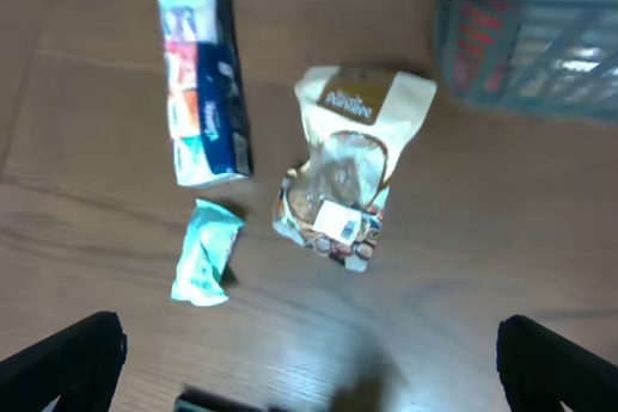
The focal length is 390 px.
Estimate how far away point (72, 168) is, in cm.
53.5
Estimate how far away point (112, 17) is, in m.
0.546
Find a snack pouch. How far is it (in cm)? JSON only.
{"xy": [366, 105], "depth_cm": 41.0}
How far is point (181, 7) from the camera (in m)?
0.456
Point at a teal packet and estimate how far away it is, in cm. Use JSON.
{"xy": [214, 227], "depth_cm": 43.4}
